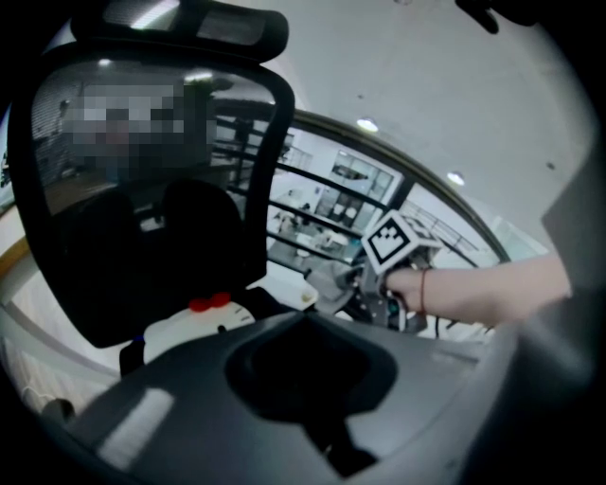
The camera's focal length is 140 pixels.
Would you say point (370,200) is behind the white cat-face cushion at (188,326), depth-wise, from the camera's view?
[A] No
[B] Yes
B
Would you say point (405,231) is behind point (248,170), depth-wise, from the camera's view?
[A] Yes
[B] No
B
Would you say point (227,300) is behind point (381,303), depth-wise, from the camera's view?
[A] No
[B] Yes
B
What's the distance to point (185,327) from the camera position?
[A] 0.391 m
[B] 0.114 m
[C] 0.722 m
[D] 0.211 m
D
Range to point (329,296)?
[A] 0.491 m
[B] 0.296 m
B
